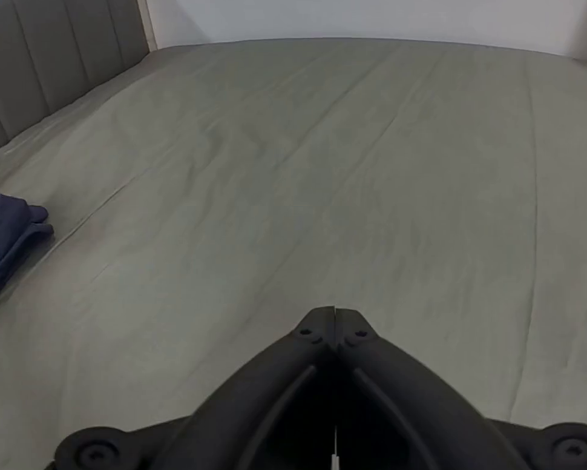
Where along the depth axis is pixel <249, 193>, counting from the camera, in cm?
39.9
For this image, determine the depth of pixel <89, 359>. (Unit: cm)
26.6
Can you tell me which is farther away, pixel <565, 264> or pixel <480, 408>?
pixel <565, 264>
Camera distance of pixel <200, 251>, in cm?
34.4
